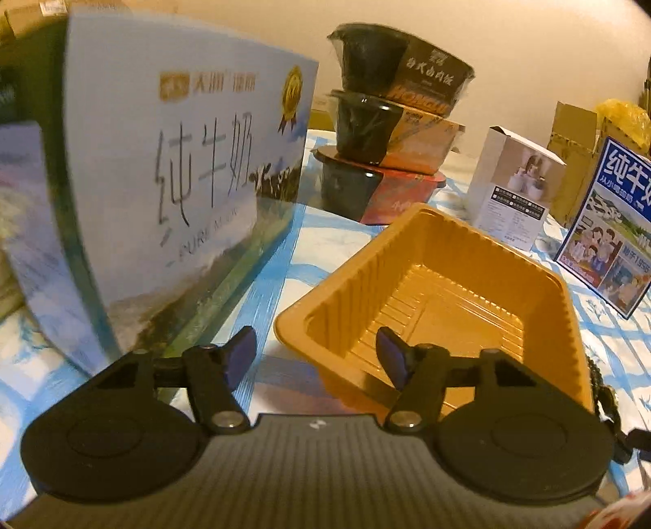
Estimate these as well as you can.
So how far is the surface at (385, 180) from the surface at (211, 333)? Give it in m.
0.281 meters
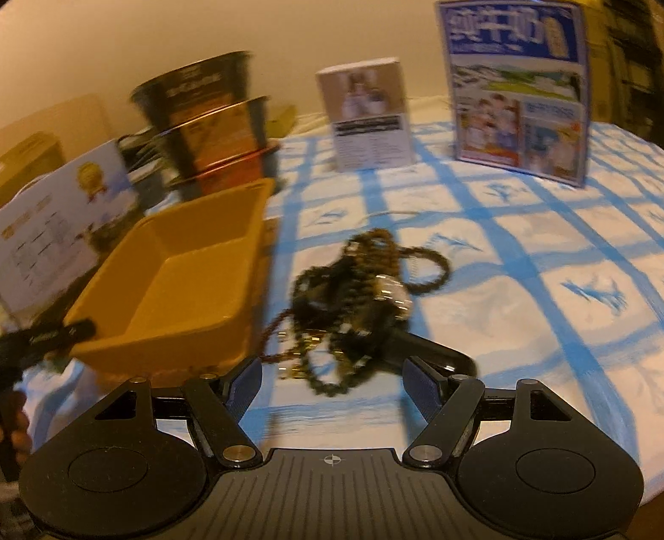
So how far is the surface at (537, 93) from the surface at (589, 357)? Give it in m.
0.385 meters
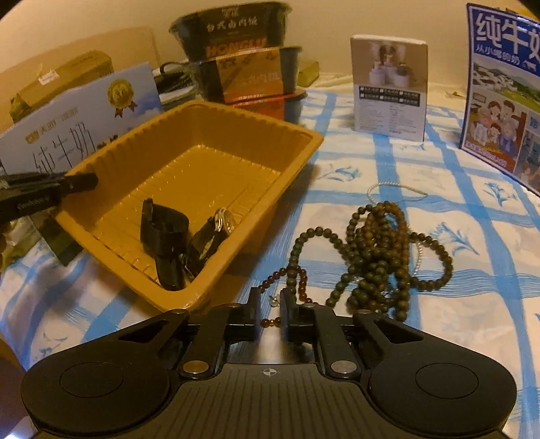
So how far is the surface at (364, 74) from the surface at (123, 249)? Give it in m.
0.455 meters
